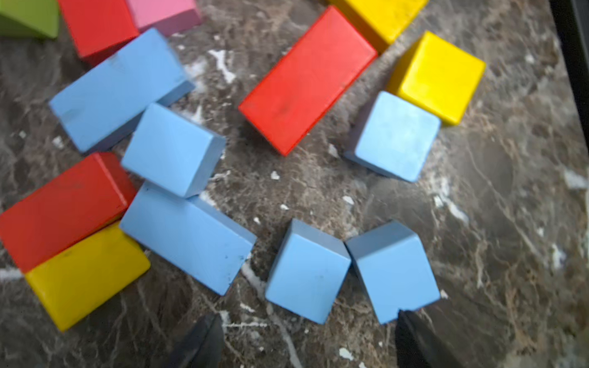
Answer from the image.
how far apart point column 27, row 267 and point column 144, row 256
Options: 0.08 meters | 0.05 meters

0.05 meters

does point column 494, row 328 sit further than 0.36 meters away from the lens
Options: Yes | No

No

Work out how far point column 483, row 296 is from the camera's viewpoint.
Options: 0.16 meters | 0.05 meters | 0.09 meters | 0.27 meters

0.16 meters

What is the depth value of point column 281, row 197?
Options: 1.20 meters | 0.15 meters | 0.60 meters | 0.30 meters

0.15 meters

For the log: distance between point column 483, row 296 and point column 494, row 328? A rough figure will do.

0.02 meters

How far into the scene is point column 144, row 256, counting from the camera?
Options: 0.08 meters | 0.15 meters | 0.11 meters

0.15 meters

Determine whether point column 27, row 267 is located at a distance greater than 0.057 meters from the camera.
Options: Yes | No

Yes

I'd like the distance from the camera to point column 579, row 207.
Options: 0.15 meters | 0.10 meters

0.15 meters

